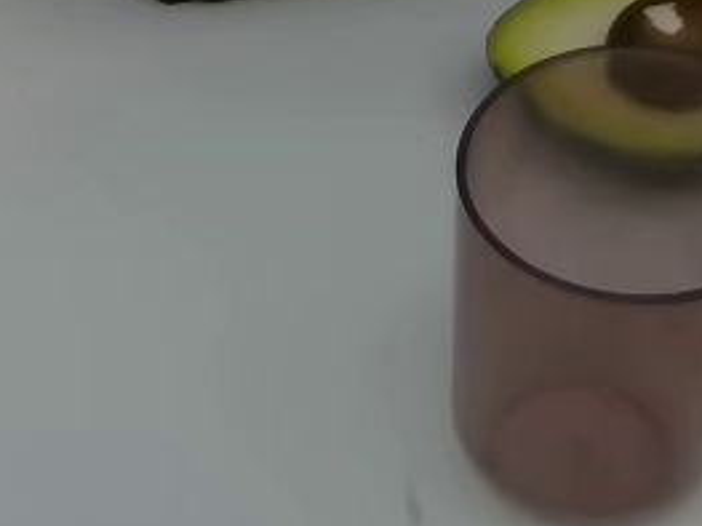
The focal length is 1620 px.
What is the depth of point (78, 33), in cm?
47.7
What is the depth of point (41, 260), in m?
0.428
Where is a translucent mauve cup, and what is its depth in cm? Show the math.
Position in the image: (631, 233)
Opposite edges: (628, 513), (643, 51)
Apparent size = √((643 - 628)² + (513 - 51)²) = 462 px
True size ≈ 10.1 cm
Distance = focal length · true size / apparent size = 1620 · 10.1 / 462 = 35.4 cm
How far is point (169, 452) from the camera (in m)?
0.391
